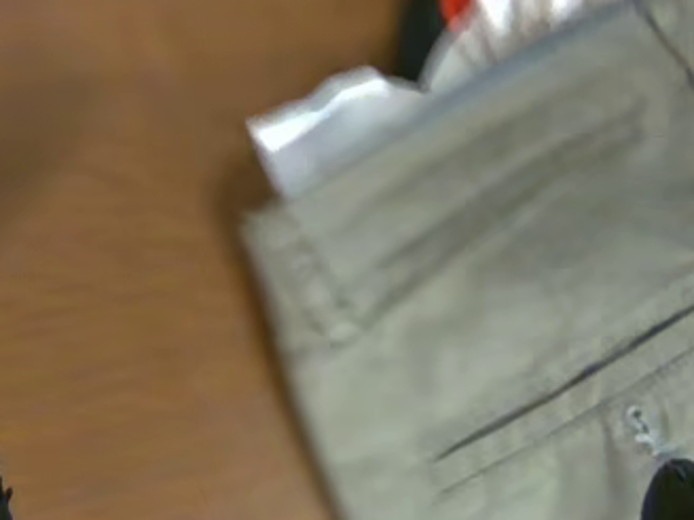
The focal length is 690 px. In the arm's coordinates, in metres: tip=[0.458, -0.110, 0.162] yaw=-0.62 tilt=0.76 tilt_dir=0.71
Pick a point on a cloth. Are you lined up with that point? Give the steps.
Cloth: pixel (587, 292)
Spot straight below the gripper: (221, 467)
Offset right in the image: about 0.127 m
Offset up in the image: about 0.063 m
Image right, in the arm's axes = (cos(yaw), sin(yaw)) = (cos(-0.62), sin(-0.62)) = (0.814, -0.581)
Image up, in the arm's axes = (-sin(yaw), cos(yaw)) = (0.581, 0.814)
Move = offset right * image right + offset up * image up = 0.127 * (0.814, -0.581) + 0.063 * (0.581, 0.814) = (0.140, -0.023) m
New position = tip + move = (0.458, -0.110) + (0.140, -0.023) = (0.598, -0.133) m
Distance to move = sqrt(0.140^2 + (-0.023)^2) = 0.142 m
Lined up (within 0.02 m)? 0.142 >= 0.02, so no
